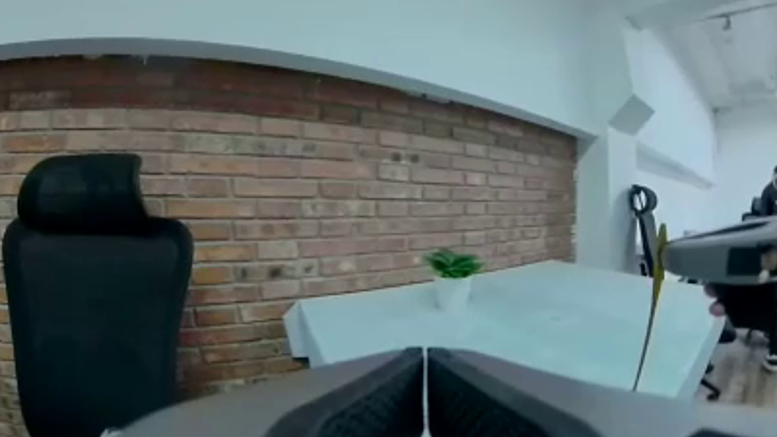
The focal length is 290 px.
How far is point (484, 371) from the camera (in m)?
0.09
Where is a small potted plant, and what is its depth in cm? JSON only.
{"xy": [453, 268], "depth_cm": 75.4}
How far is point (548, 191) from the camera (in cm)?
142.6
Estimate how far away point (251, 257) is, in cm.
72.3
